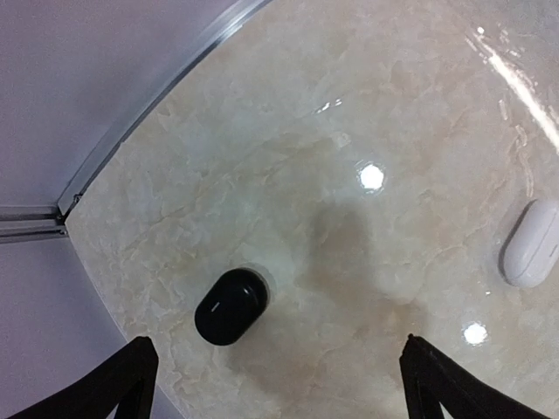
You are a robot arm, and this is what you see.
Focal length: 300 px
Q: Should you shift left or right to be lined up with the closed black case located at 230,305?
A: Looks like left.
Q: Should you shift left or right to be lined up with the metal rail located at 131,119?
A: Looks like left.
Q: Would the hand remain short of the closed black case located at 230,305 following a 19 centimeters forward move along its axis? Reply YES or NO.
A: NO
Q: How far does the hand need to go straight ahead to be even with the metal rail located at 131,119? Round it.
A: 8 inches from the fingertips.
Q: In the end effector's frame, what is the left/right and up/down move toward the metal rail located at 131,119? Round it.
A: Move 6 inches to the left and 2 inches up.
